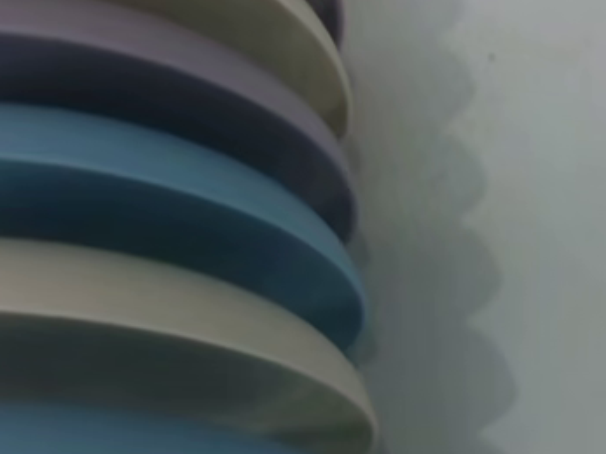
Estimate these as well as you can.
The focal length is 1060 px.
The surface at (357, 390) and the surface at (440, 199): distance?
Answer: Going straight from the surface at (357, 390) to the surface at (440, 199) covers 11.4 centimetres.
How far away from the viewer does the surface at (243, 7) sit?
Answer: In this image, the depth of the surface at (243, 7) is roughly 31.6 centimetres.
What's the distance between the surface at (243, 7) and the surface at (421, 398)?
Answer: Going straight from the surface at (243, 7) to the surface at (421, 398) covers 15.0 centimetres.
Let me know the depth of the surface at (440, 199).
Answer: The z-distance from the camera to the surface at (440, 199) is 39.3 centimetres.
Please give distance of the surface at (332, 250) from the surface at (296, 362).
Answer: Measured point to point, the surface at (332, 250) and the surface at (296, 362) are 4.2 centimetres apart.
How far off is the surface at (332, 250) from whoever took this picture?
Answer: From the lens, the surface at (332, 250) is about 30.6 centimetres away.
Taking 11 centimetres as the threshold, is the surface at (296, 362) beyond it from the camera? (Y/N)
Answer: Y
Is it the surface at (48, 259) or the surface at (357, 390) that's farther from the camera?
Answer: In this photo, of the surface at (48, 259) and the surface at (357, 390), the more distant one is the surface at (357, 390).
